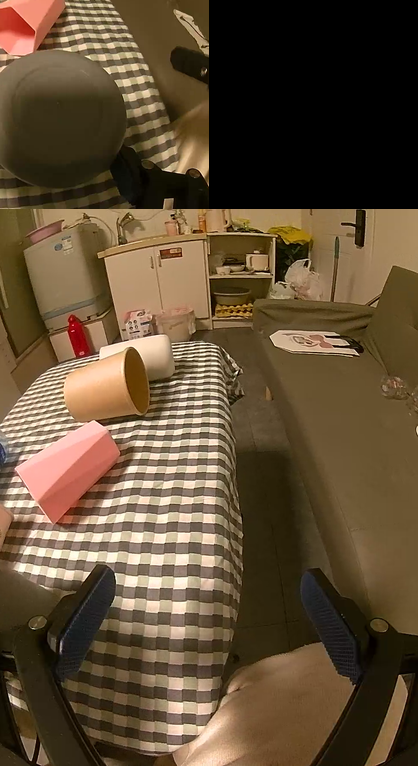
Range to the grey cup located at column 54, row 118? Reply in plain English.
Roughly 6.9 centimeters.

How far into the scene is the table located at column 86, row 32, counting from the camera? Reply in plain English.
Around 22.4 centimeters.

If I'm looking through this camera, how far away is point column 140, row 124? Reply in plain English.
That's 19.4 centimeters.

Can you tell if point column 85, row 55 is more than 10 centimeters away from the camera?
Yes.

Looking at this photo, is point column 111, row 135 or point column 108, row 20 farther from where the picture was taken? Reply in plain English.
The more distant is point column 108, row 20.

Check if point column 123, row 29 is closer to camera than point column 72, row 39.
No.

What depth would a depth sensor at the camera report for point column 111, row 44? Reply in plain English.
Roughly 22.8 centimeters from the viewpoint.

